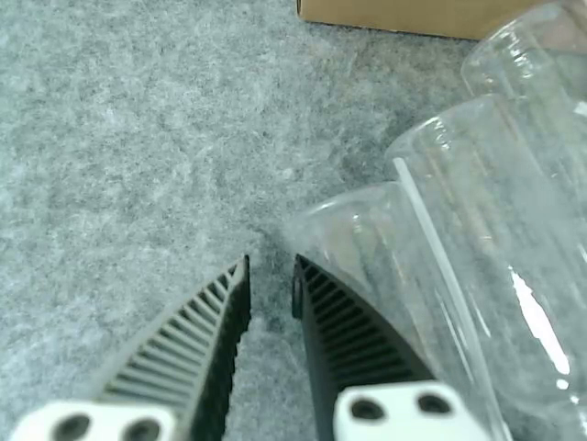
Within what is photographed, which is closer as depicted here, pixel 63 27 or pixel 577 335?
pixel 577 335

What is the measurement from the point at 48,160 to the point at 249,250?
0.095 metres

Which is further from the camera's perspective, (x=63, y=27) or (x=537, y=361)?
(x=63, y=27)

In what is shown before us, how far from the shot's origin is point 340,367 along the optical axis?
89 mm

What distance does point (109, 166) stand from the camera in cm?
17.5

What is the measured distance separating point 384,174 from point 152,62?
116 millimetres

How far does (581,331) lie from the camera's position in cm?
15.0

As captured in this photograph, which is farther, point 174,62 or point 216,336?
point 174,62

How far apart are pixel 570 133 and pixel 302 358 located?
14.3 cm

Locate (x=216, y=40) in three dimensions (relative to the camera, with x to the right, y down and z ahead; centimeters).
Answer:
(-3.5, -8.3, 19.2)

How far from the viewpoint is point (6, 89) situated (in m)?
0.188

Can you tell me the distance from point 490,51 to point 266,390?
0.562 ft

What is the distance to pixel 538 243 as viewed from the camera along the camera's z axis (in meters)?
0.160

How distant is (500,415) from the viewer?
143 mm

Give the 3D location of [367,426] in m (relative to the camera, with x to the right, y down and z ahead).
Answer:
(0.012, 0.034, 0.069)

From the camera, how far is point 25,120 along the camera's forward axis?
0.599ft

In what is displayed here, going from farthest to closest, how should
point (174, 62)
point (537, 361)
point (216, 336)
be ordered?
point (174, 62), point (537, 361), point (216, 336)

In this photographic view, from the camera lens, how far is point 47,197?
0.564ft

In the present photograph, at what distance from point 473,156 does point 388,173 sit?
36 mm

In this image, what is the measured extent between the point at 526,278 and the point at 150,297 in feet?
0.467

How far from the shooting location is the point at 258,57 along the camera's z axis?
18.8cm

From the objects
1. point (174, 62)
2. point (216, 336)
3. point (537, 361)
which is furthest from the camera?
point (174, 62)

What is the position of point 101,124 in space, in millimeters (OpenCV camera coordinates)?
(-83, -43, 181)
